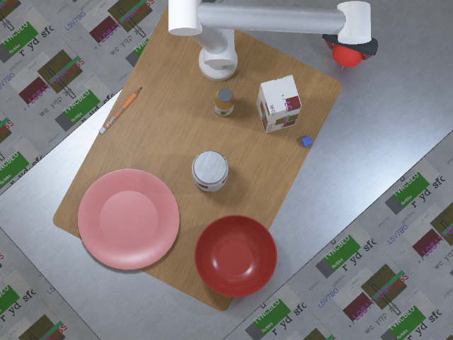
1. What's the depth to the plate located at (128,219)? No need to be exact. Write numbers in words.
eleven feet
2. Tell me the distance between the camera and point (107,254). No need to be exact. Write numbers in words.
eleven feet
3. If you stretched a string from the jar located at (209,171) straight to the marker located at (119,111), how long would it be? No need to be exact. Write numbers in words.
one foot
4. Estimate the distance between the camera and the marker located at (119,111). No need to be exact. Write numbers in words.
eleven feet
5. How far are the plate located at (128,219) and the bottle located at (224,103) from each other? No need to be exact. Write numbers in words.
one foot
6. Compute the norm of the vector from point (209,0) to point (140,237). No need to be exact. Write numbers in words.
three feet
